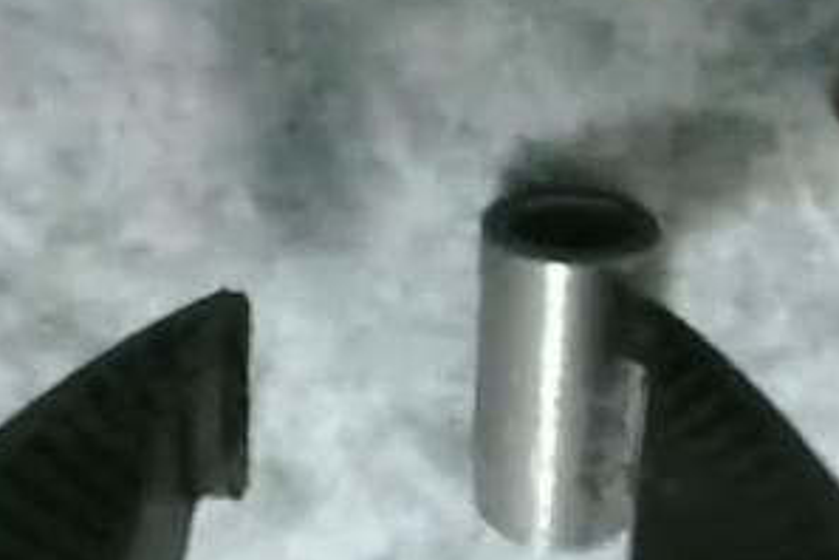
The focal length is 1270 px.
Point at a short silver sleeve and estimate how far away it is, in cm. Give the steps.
Pixel: (560, 374)
Edge pixels: (546, 550), (574, 186)
Size in the image = √((574 − 546)² + (550 − 186)²) = 365 px
Real size ≈ 3.7 cm
Depth = focal length × real size / size in the image = 1270 × 3.7 / 365 = 12.9 cm
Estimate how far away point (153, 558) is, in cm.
10.2
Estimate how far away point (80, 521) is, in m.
0.096
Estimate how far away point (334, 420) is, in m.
0.141
